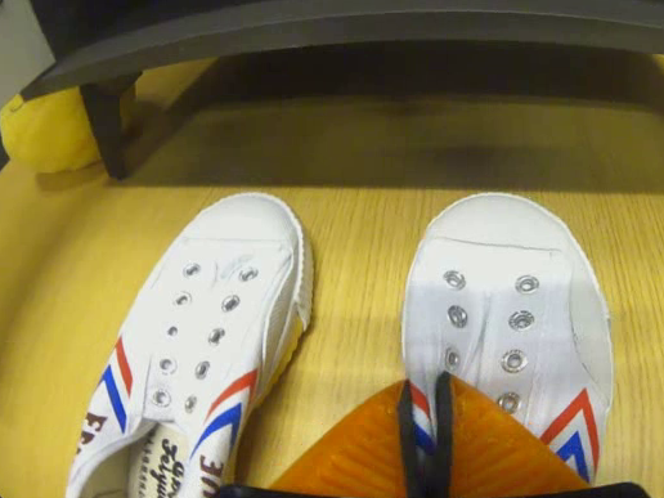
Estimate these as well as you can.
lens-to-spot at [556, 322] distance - 130 millimetres.
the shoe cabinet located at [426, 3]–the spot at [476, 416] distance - 166 millimetres.
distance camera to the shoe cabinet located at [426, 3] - 129 millimetres.
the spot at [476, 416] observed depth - 108 millimetres.
